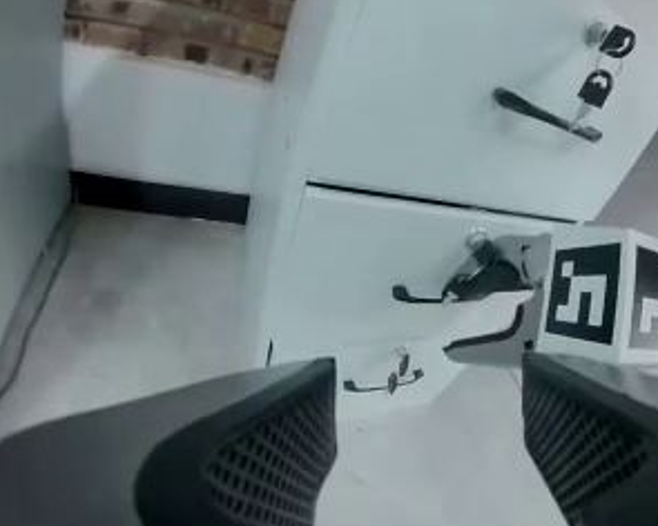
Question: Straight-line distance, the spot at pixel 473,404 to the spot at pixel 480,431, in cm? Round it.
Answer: 6 cm or so.

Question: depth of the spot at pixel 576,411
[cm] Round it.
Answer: 6 cm, roughly.

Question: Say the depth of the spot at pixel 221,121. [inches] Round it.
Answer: Somewhere near 27 in.

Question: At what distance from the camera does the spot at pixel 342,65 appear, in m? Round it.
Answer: Somewhere near 0.16 m.

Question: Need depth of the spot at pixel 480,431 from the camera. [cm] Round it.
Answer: 60 cm.

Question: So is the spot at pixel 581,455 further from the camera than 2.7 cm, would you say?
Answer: Yes.

